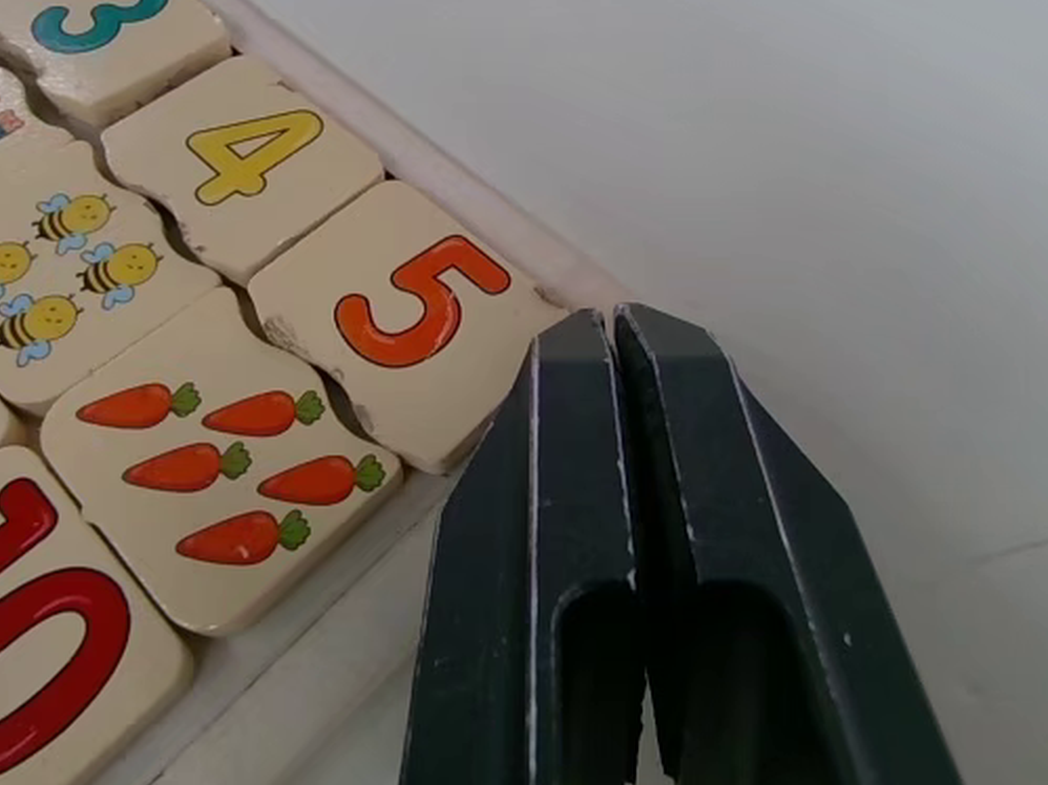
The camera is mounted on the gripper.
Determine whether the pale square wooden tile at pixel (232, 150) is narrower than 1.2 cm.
no

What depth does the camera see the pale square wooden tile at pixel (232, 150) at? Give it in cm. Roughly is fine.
12

